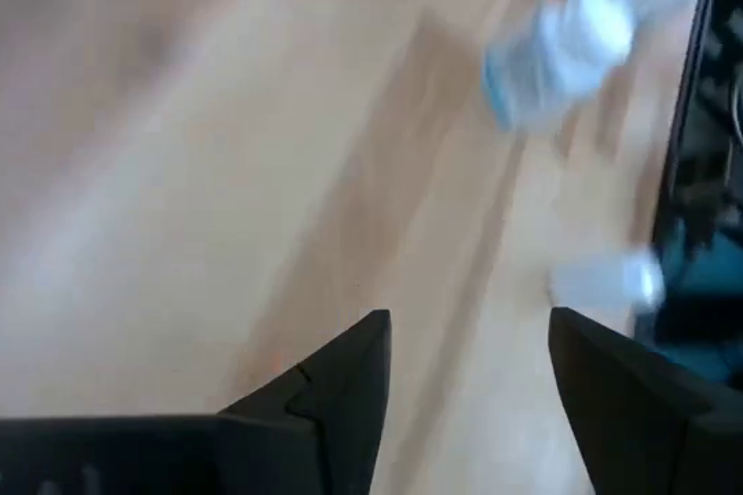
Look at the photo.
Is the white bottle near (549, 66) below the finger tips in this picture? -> No
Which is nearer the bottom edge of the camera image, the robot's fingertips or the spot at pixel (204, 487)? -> The spot at pixel (204, 487)
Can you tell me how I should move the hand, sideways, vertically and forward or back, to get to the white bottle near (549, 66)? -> Right 5.4 centimeters, then up 6.8 centimeters, then forward 16.2 centimeters
